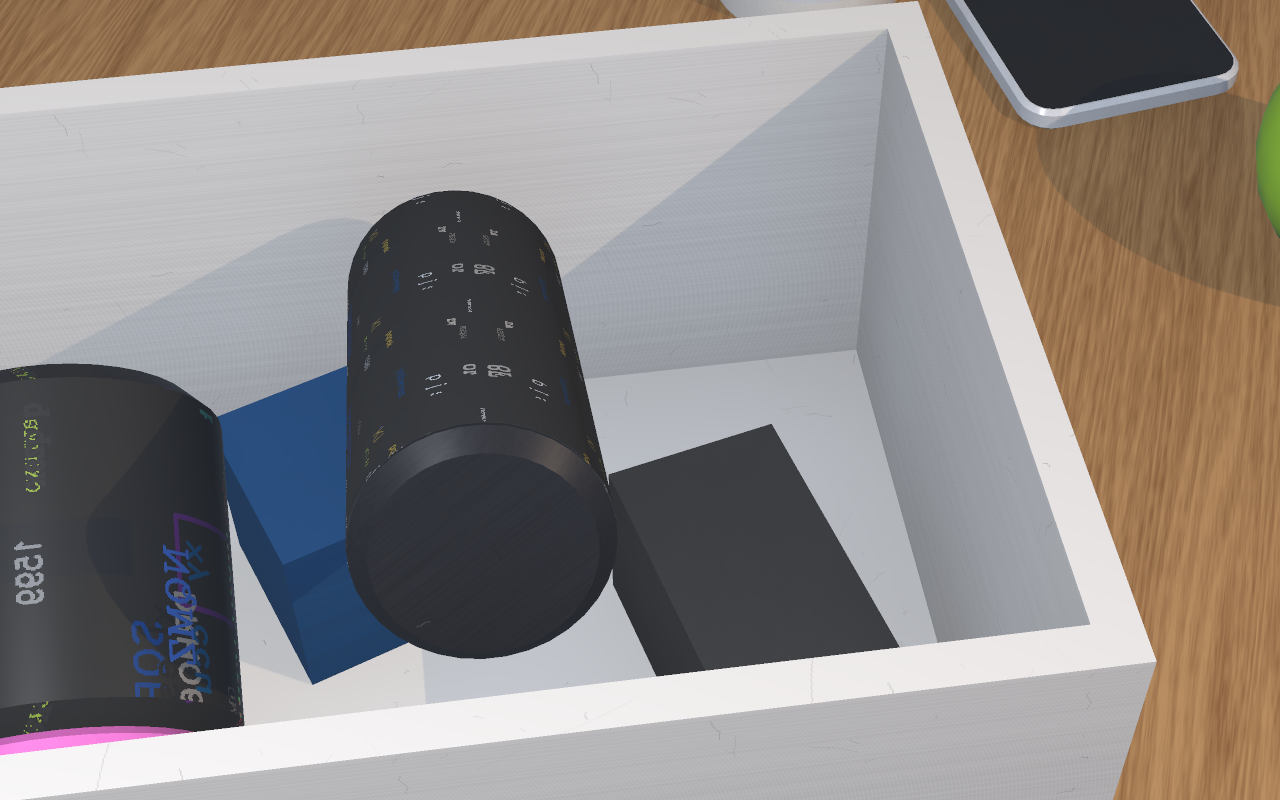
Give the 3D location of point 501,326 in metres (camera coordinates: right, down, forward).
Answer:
(-0.029, -0.015, 0.425)

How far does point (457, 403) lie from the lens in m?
0.391

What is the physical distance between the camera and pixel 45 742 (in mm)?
423

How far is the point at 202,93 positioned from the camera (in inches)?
19.16

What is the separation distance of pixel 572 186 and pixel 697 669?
135 mm

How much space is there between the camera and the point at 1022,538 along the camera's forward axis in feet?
1.391

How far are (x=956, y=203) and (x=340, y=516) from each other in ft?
0.535

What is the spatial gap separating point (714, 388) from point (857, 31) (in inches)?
4.83

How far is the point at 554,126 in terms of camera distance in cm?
50.9

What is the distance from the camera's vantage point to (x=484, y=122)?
1.656 feet

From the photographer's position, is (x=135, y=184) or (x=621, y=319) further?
(x=621, y=319)

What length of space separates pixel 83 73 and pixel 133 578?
0.292 m

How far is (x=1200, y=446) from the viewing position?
56.5cm

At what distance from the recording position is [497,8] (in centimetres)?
70.0

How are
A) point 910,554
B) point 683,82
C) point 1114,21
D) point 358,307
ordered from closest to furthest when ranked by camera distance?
point 358,307 < point 683,82 < point 910,554 < point 1114,21

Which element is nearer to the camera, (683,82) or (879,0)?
(683,82)

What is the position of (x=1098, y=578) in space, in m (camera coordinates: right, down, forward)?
(0.088, 0.034, 0.388)
